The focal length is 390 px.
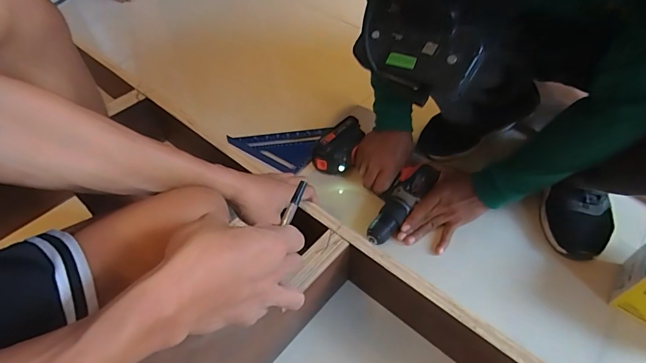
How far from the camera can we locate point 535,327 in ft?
2.004

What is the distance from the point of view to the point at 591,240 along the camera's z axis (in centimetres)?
63.0

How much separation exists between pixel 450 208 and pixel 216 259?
1.584 ft

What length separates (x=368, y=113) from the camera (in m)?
0.906

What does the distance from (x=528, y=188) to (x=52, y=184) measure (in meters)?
0.627

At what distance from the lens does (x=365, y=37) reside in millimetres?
330

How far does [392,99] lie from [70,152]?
52.7cm

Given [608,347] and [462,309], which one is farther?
[608,347]

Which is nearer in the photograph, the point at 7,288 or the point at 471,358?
the point at 7,288

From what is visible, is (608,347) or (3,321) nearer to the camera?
(3,321)

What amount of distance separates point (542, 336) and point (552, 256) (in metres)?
0.132

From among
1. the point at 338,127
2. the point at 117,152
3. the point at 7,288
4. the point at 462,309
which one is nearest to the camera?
the point at 7,288

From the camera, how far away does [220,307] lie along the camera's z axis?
29.8 cm

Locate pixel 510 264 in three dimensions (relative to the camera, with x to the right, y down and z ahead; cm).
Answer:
(31.4, 13.9, 65.5)

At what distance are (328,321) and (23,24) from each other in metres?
0.511

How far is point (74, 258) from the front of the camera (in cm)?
33.5

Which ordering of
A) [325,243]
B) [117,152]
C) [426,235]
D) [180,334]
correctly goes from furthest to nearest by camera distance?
[426,235] → [325,243] → [117,152] → [180,334]

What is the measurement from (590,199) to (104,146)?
2.304 ft

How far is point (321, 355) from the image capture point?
1.874 ft

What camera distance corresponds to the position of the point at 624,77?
1.415ft

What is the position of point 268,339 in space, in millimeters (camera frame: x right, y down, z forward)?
(-70, 204, 506)

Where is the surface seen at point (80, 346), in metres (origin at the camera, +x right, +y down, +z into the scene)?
(-0.146, 0.099, 0.236)

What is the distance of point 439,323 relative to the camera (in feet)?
1.700
